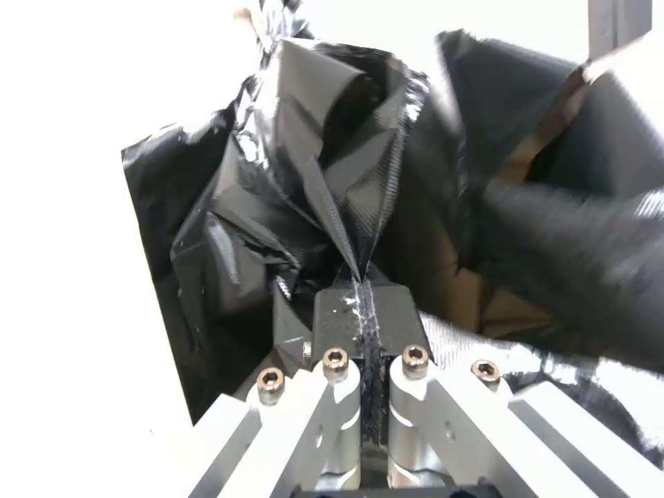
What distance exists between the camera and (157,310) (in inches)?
10.86

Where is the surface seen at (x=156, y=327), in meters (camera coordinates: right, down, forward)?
(-0.146, 0.048, 0.277)

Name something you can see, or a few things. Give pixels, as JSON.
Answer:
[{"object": "trash bag", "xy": [311, 194]}]

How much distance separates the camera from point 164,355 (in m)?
0.282

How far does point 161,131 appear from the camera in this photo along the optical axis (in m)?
0.260

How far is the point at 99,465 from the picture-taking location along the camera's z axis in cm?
27.2

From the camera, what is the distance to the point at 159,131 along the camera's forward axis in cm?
26.0

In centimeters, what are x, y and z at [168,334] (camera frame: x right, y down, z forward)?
(-13.6, 5.2, 27.8)

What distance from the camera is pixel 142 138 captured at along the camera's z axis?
0.846ft

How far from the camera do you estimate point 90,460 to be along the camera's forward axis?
0.879 ft

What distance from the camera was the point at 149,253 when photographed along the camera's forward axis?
0.873 feet
